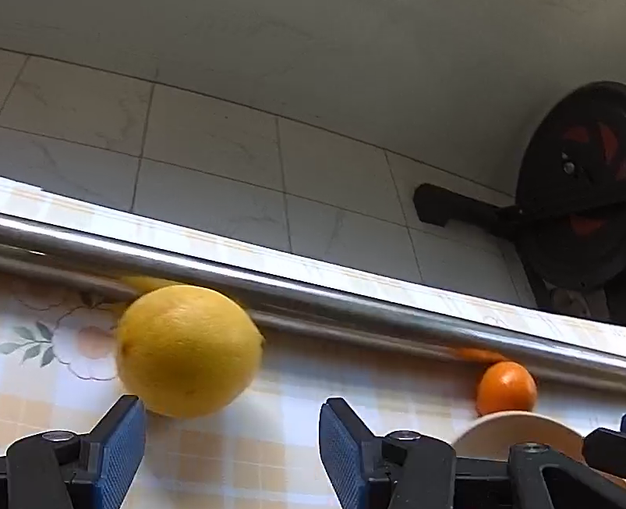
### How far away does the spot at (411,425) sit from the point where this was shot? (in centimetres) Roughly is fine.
I'd estimate 30 cm.

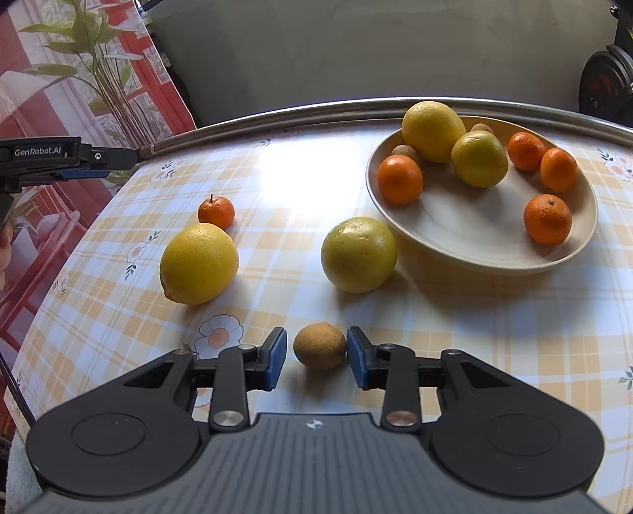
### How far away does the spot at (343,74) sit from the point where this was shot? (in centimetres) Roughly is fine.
I'd estimate 114 cm.

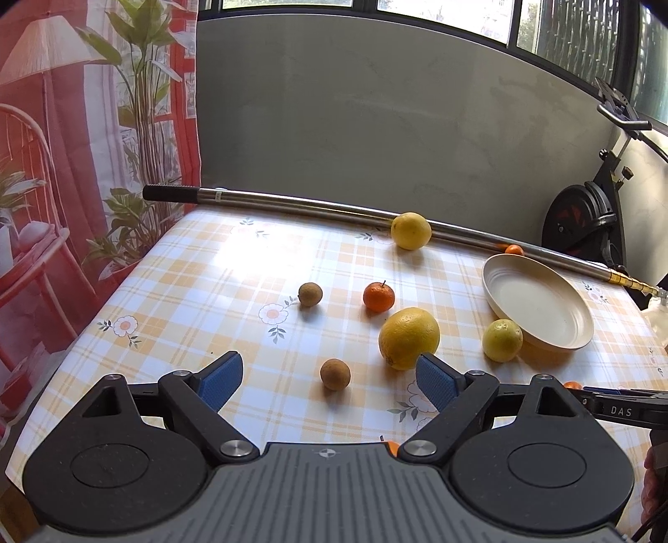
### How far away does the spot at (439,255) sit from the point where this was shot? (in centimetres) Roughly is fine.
I'd estimate 46 cm.

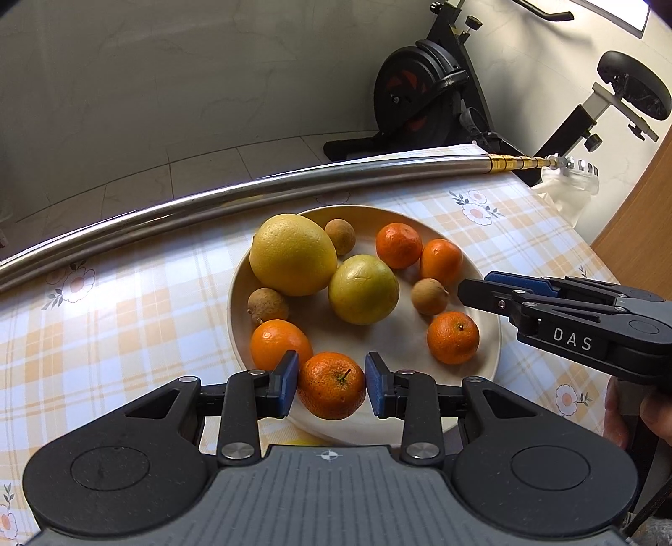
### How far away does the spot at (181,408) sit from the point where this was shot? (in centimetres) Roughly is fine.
I'd estimate 8 cm.

